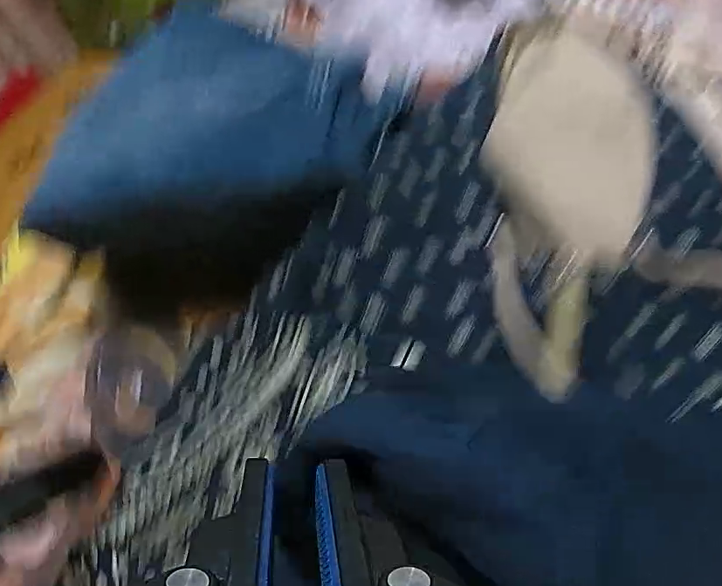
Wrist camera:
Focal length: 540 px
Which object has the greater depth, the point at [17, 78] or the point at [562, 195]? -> the point at [17, 78]
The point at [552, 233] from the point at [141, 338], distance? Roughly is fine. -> ~308 mm
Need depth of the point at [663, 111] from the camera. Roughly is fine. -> ~302 mm
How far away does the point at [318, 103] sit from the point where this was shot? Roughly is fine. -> ~327 mm
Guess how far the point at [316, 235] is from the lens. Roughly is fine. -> ~286 mm
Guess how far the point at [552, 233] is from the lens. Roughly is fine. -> ~269 mm
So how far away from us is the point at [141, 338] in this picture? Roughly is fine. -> ~398 mm
